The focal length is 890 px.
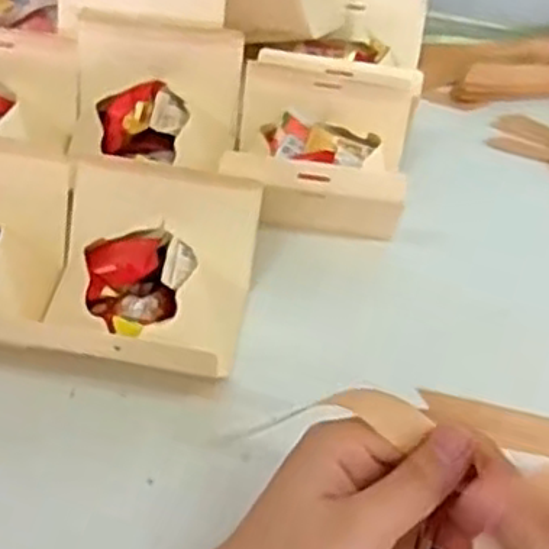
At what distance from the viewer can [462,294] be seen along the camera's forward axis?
62.7 cm

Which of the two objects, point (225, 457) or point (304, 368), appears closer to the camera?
point (225, 457)

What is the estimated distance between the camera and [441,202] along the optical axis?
67.8 cm

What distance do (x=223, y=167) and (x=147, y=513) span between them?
230mm

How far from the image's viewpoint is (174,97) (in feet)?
2.190

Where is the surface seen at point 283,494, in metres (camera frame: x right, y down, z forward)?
(0.004, 0.095, 0.380)

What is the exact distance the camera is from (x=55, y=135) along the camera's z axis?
0.704 meters

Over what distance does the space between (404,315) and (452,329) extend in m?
0.034

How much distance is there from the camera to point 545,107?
790 mm

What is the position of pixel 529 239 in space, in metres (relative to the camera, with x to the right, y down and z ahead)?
(0.187, -0.025, 0.657)

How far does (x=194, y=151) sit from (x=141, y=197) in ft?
0.211

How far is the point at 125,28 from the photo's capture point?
0.678 metres

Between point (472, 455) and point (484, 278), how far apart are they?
0.921 ft

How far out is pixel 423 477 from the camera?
1.214ft

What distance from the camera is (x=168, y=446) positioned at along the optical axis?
512mm

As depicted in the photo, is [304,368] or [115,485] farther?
[304,368]

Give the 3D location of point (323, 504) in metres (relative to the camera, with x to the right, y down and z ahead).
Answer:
(0.021, 0.097, 0.372)

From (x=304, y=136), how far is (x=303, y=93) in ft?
0.133

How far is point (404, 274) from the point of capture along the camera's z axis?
63.6 centimetres

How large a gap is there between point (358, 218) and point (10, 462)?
0.897 ft
